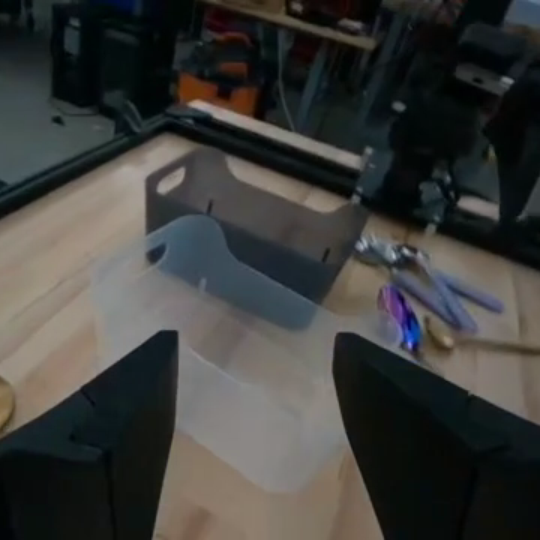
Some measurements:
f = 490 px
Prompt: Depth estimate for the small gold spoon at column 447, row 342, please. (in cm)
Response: 45.9

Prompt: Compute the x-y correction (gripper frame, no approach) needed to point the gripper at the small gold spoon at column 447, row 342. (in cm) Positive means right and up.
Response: [20.6, -16.2]

